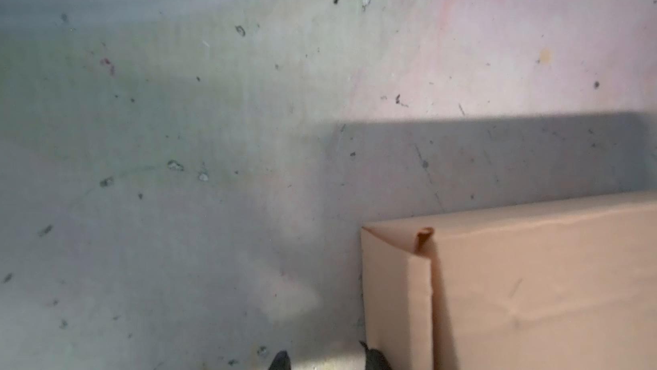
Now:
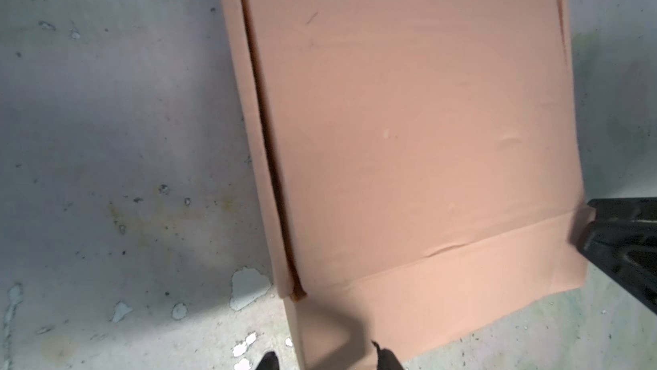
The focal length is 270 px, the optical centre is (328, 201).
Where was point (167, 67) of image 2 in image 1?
[292, 215]
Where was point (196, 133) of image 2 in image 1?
[309, 290]
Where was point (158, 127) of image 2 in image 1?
[269, 282]
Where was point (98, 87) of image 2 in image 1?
[216, 234]
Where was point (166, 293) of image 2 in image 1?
out of view
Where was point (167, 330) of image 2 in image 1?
out of view
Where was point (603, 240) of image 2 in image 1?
moved
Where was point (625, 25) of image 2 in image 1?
out of view
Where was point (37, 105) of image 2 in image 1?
[148, 251]
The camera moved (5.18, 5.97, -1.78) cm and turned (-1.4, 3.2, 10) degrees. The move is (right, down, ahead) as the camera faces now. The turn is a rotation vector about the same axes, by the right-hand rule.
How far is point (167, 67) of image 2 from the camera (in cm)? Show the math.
Match in image 1: (292, 215)
Lens distortion: small, but non-square pixels can throw off triangulation
Estimated depth ≈ 11.7 cm
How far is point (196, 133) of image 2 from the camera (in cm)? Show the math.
Match in image 1: (309, 290)
Lens distortion: small
Without the rotation = (309, 290) rotated by (1.4, -3.2, -10) degrees = (309, 286)
Parallax in y = 286 - 133 = 153 px
Pixels from centre = 286 - 201 = 85 px
Depth = (focal length * move down - pixels from centre * move ahead) / parallax = (270 * 5.97 - 85 * (-1.78)) / 153 = (1611.9 - (-151.3)) / 153 = 1763.2 / 153 = 11.5 cm
